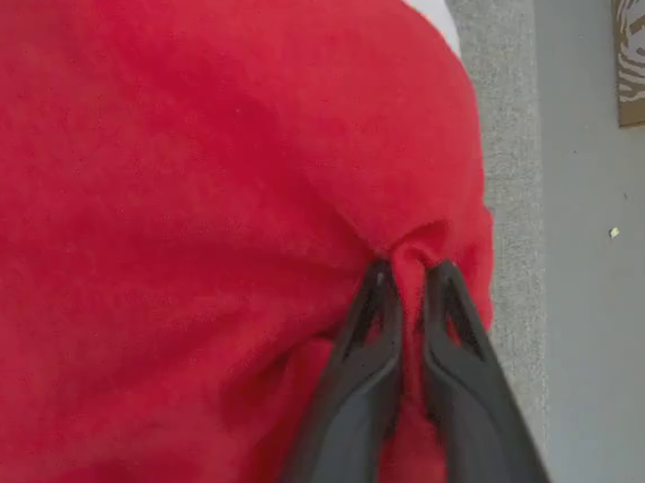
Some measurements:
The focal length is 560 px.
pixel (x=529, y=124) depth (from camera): 20.9 cm
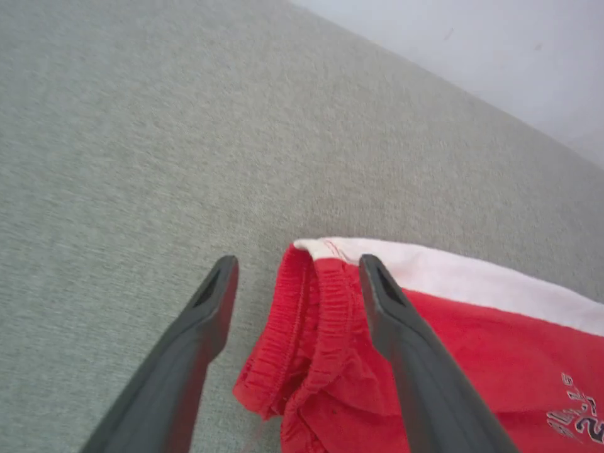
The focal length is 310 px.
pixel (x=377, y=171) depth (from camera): 25.0 cm
